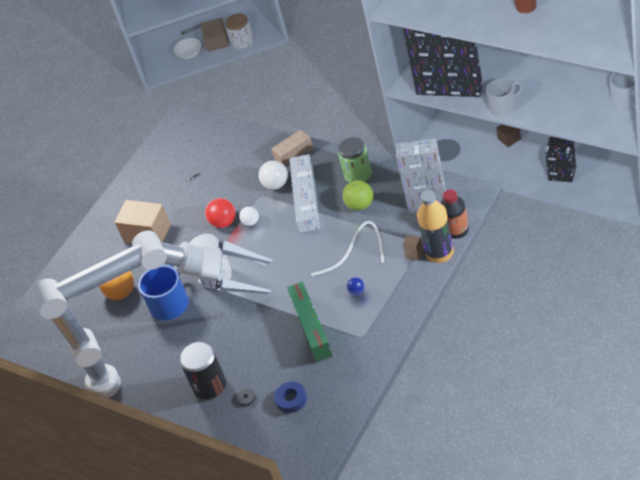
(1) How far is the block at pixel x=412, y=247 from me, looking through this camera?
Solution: 10.1 ft
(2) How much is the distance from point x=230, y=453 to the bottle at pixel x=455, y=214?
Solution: 2.7 ft
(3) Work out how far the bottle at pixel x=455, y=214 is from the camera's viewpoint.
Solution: 10.0 ft
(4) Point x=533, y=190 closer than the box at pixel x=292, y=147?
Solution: no
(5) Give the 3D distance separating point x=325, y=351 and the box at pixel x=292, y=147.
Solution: 2.0 ft
